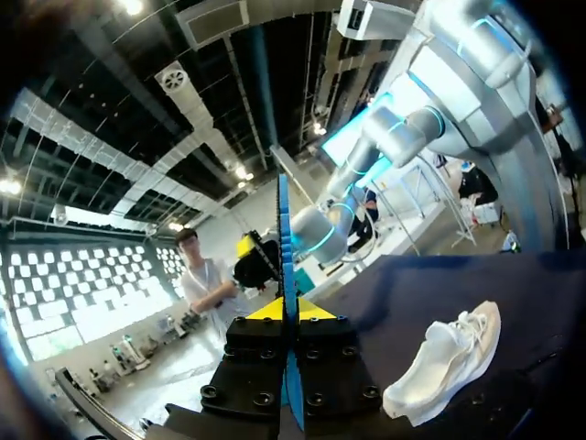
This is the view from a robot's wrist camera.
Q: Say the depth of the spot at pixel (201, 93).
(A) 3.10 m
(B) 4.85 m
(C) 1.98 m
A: A
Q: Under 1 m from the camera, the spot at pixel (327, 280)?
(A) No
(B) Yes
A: A
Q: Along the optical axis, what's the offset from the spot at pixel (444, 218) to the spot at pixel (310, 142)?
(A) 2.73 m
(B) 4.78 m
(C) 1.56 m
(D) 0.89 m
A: B
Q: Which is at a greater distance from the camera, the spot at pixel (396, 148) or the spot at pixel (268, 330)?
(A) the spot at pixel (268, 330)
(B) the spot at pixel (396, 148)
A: B
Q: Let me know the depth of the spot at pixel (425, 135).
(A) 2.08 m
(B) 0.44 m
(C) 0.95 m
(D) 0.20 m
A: B
